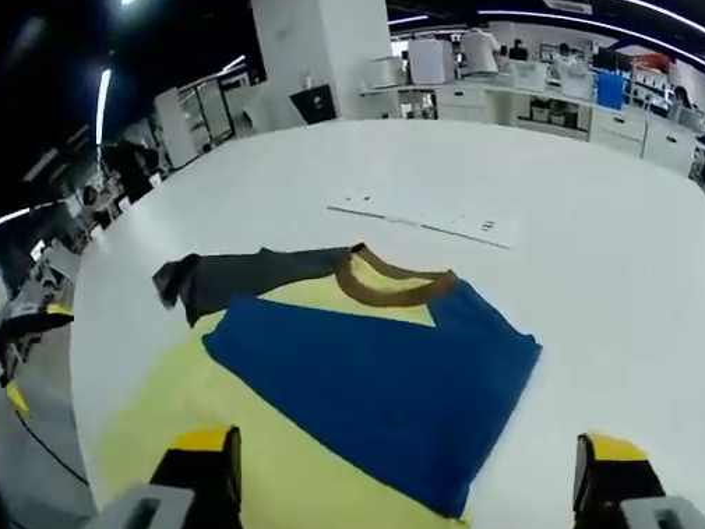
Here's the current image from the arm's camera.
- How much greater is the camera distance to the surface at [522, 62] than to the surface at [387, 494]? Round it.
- Approx. 1.3 m
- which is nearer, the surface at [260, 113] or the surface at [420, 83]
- The surface at [420, 83]
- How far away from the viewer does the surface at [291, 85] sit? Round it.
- Approx. 2.7 m
